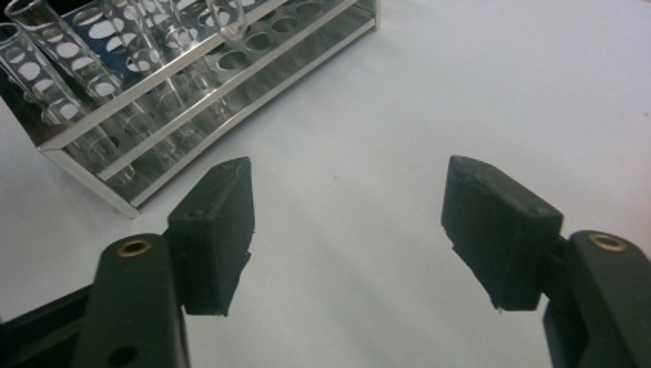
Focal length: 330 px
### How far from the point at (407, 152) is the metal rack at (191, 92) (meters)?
around 0.137 meters

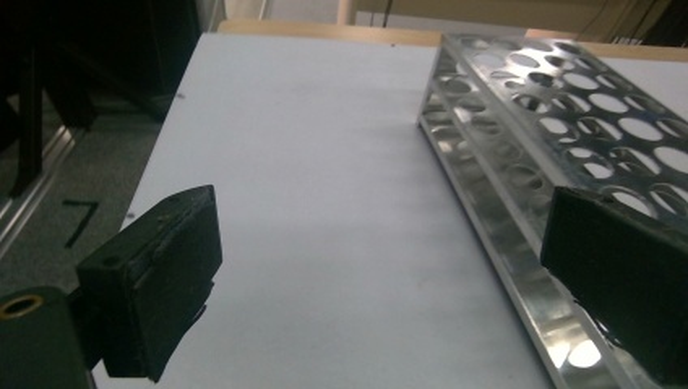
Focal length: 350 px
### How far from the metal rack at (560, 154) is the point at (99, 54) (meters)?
around 1.449 meters

